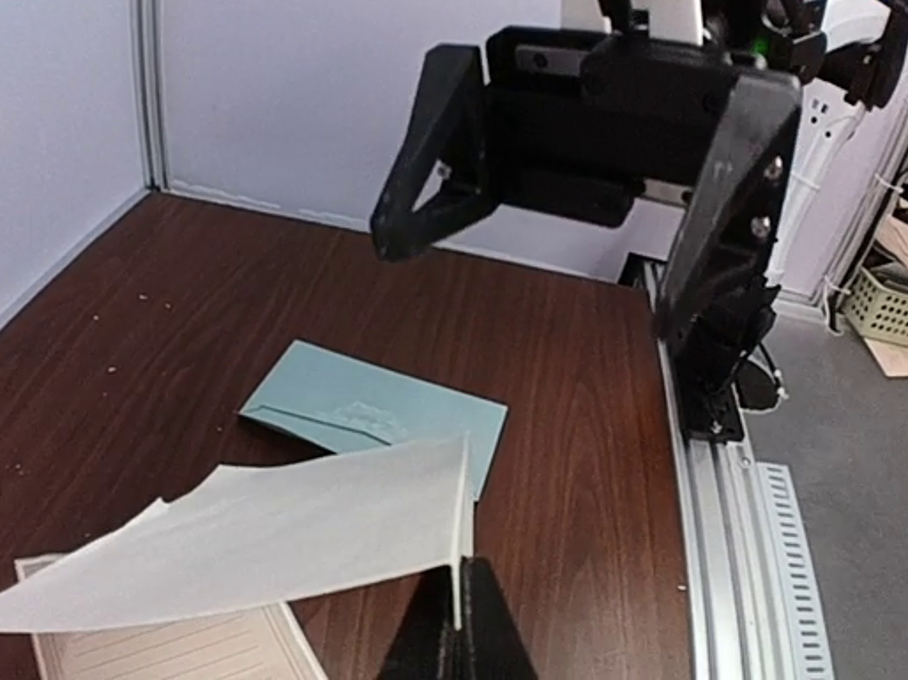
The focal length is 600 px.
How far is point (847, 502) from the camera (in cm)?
48.0
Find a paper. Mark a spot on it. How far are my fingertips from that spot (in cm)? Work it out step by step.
Where the fingertips would meet: at (458, 582), depth ≈ 9.3 cm
Paper: at (327, 398), depth ≈ 52.2 cm
Ahead = object depth − fingertip depth = 52.2 − 9.3 = 42.9 cm
Right of the fingertips ≈ -11.4 cm
Down from the fingertips ≈ 5.9 cm
Distance = √(ahead² + right² + down²) = √(42.9² + (-11.4)² + 5.9²) = 44.8 cm
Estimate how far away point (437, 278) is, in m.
0.703
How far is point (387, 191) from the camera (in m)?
0.174
